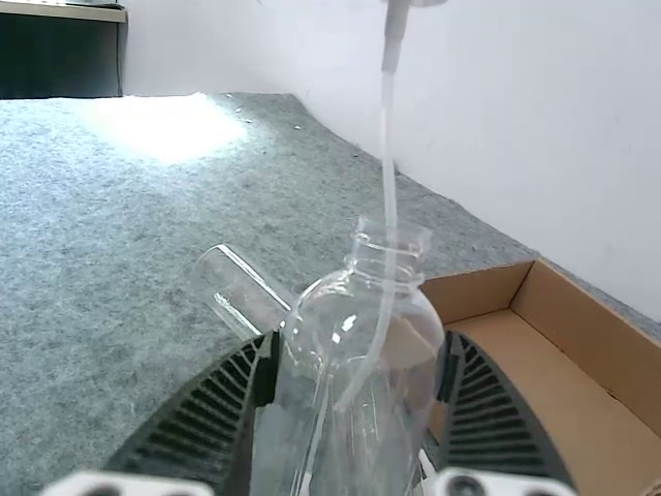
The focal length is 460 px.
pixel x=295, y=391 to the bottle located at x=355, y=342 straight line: 0.8 inches.
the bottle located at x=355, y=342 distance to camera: 4.7 inches.
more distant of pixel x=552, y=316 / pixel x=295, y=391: Pixel x=552, y=316.
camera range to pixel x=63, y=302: 11.6 inches.
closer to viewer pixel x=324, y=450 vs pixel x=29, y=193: Pixel x=324, y=450.
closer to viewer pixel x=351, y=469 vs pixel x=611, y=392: Pixel x=351, y=469.
